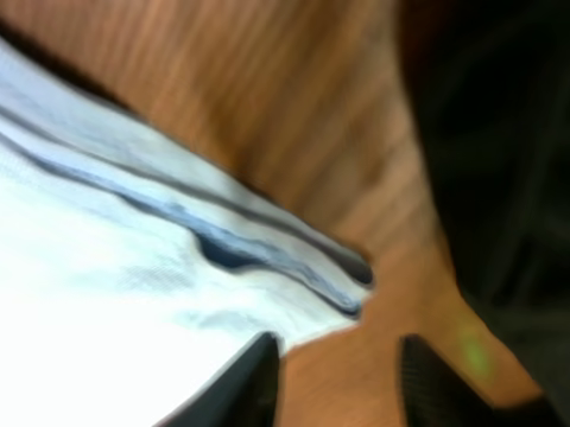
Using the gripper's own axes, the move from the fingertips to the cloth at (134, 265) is 6.6 cm left, 0.4 cm up and 3.3 cm forward.
